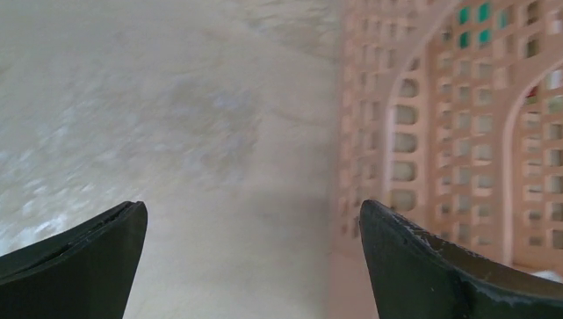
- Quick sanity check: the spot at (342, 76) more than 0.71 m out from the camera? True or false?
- false
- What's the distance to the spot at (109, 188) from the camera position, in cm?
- 27.0 cm
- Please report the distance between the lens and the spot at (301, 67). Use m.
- 0.307 m
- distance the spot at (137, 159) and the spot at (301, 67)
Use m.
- 0.148 m
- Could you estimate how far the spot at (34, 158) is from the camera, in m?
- 0.261 m
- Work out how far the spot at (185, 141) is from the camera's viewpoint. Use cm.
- 28.4 cm
